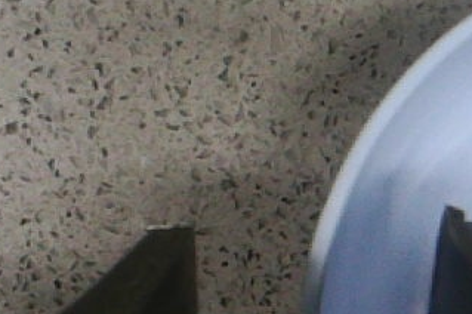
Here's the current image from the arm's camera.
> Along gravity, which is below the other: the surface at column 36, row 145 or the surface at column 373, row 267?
The surface at column 36, row 145.
